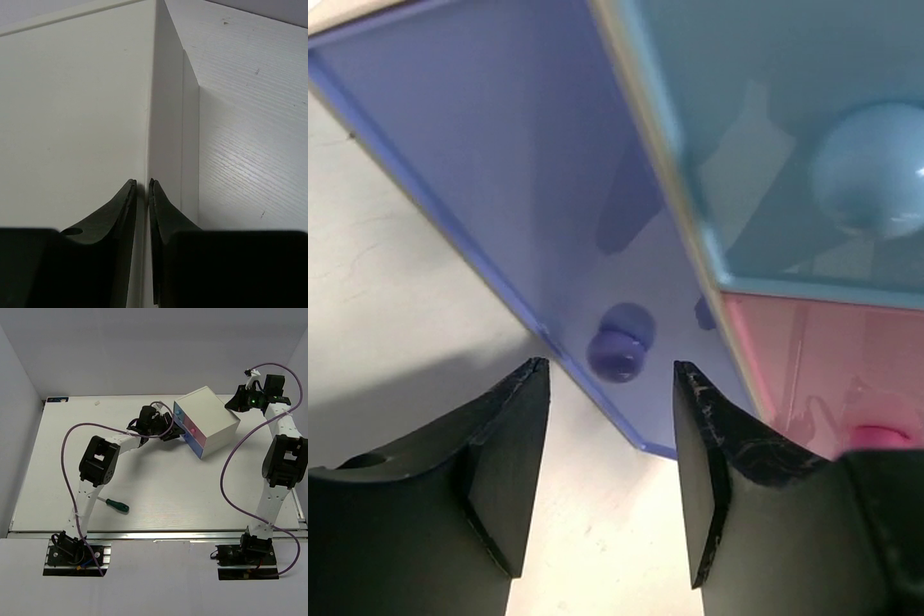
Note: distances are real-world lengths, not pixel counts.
What is the Euclidean distance between the spot at pixel (894, 189) and the spot at pixel (409, 251)? Write numbers in words.
twelve centimetres
Is the pink drawer at pixel (907, 371) farther from the camera than the light blue drawer at pixel (803, 78), or is it the other way around?
the pink drawer
From the camera's point of view, is the violet-blue drawer at pixel (484, 166) or the round knob at pixel (616, 354) farther away?
the round knob
distance the round knob at pixel (616, 354) and the light blue drawer at pixel (803, 78)
Write numbers in words.
ten centimetres
Camera-to-spot at pixel (470, 88) range? Write numbers in words.
ten centimetres
farther from camera: the spot at pixel (591, 544) or the spot at pixel (376, 358)?
the spot at pixel (591, 544)
Of the spot at pixel (554, 326) and the spot at pixel (894, 189), which lies nearer to the camera?
the spot at pixel (894, 189)
